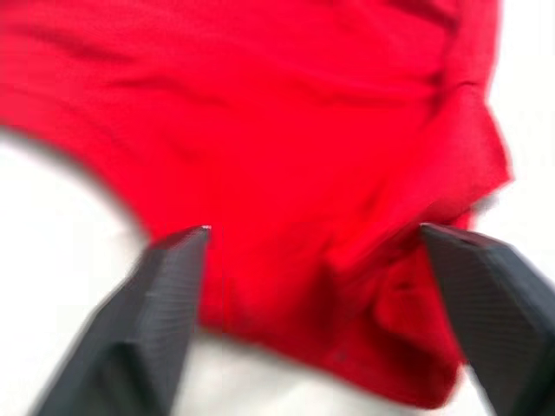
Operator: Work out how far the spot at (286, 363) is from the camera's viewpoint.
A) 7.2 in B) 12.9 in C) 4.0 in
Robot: C) 4.0 in
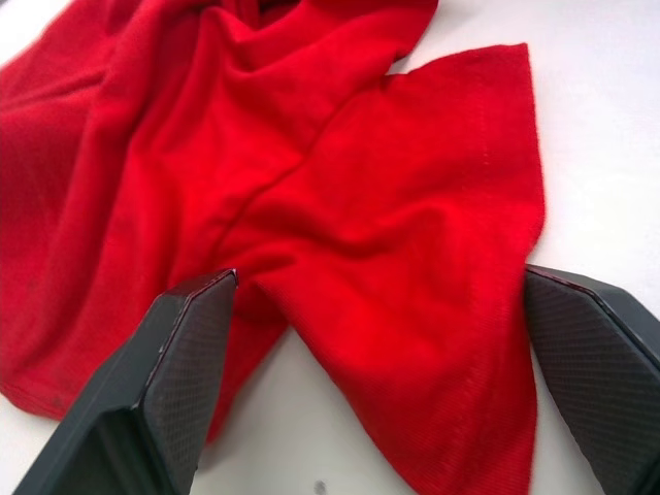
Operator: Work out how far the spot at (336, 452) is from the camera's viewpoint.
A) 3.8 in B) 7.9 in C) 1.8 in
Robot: A) 3.8 in
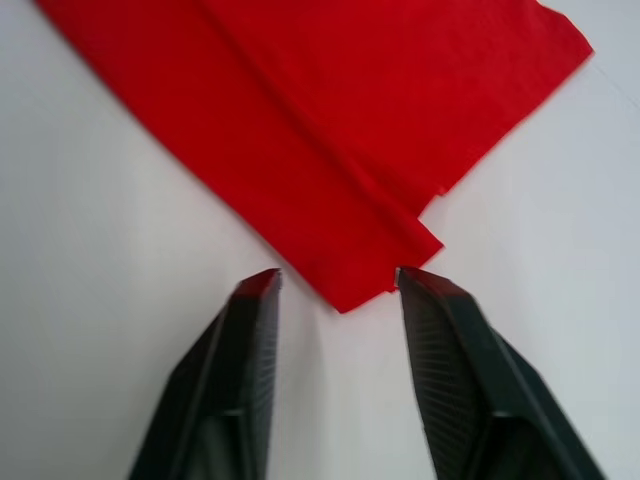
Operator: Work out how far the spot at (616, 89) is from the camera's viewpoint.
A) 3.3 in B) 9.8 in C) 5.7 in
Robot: B) 9.8 in
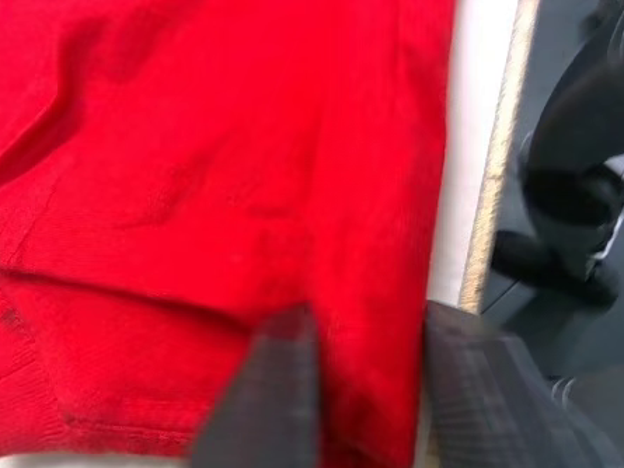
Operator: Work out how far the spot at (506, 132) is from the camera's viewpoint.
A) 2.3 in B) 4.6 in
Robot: B) 4.6 in
